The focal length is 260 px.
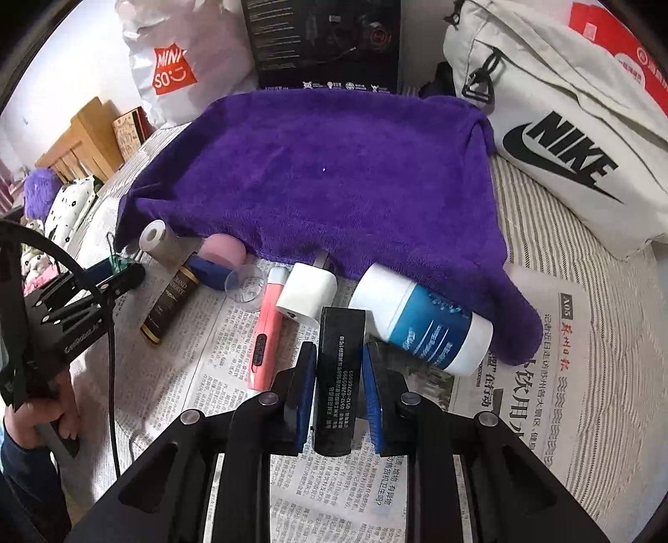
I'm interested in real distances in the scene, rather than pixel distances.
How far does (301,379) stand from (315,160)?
0.198 metres

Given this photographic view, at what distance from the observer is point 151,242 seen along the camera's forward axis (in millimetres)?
162

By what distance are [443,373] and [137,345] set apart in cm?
22.2

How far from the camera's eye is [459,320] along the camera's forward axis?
0.114m

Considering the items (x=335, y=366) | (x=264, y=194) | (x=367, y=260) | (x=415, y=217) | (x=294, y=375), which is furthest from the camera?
(x=264, y=194)

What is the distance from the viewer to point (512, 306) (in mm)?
118

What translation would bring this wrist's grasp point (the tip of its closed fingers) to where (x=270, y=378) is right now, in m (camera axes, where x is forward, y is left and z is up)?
(0.007, 0.040, -0.017)

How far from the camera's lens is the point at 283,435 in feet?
0.218

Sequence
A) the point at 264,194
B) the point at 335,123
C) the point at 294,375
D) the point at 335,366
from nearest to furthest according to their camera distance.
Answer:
the point at 294,375, the point at 335,366, the point at 264,194, the point at 335,123

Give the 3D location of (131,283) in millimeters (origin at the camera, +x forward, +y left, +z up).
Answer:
(168, 179, 1)

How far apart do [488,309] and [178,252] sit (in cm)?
23.3

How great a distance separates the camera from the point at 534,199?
19.4 centimetres

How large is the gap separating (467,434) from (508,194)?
0.225 m

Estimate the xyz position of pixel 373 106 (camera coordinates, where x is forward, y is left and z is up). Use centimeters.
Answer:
(23.2, -3.7, 19.5)

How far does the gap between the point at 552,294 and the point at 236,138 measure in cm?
35.4

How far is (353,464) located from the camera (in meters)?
0.116

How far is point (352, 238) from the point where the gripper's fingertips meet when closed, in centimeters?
6.2

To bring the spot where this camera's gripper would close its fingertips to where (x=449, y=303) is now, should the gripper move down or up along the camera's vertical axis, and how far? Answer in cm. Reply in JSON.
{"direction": "up", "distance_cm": 2.7}

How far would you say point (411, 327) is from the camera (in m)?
0.118

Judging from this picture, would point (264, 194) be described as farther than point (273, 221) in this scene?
Yes

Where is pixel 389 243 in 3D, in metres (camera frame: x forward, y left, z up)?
(0.133, -0.026, 0.021)

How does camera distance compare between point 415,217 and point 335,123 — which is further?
point 335,123

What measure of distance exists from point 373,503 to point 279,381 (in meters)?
0.095

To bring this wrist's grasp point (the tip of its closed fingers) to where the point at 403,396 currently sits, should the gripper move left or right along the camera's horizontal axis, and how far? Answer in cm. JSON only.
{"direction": "right", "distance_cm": 2.0}

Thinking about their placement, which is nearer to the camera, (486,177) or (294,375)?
(294,375)

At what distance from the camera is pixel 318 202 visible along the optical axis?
194 mm

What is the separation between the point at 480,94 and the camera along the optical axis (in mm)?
171
